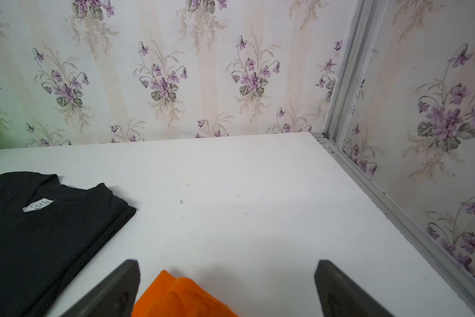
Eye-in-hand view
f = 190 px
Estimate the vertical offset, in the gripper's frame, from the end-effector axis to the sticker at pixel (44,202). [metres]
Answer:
Go 0.094 m down.
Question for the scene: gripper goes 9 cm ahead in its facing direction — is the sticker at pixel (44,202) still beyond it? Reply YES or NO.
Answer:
YES
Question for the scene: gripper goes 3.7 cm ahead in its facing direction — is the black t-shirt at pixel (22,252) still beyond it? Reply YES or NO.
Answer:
YES
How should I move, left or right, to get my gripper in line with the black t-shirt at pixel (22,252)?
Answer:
Hmm, left.
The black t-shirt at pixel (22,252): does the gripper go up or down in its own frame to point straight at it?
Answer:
Shift down.
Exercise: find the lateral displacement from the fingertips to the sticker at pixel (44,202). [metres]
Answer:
Maybe 0.286 m to the left.
